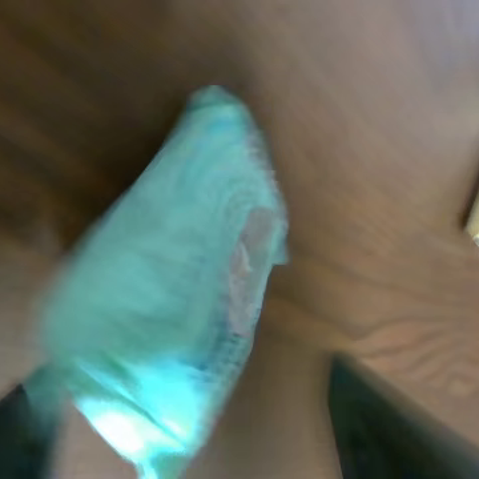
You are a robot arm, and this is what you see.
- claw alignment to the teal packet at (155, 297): 8mm left and 6mm up
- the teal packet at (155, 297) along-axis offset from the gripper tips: 30mm
